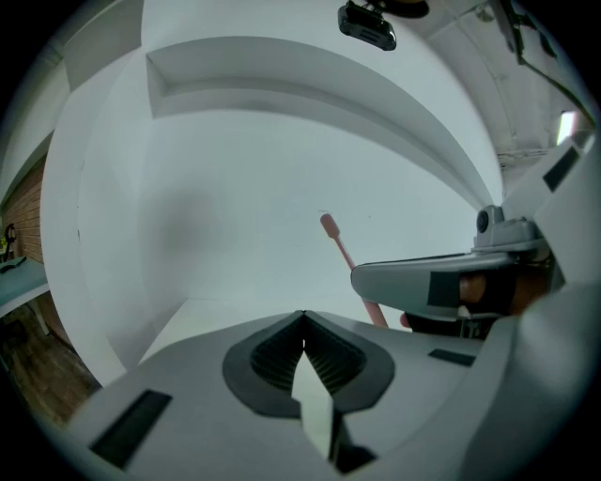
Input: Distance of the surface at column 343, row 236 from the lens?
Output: 42.8 cm
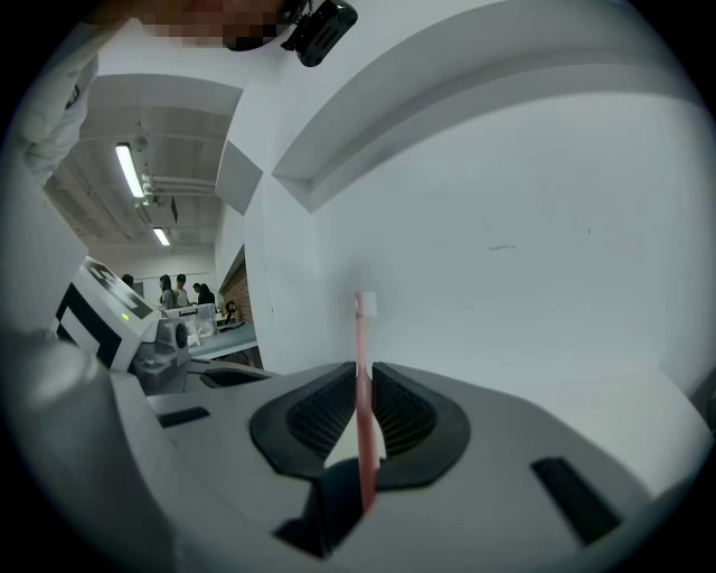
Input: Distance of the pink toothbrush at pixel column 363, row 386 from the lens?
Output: 10.2 cm
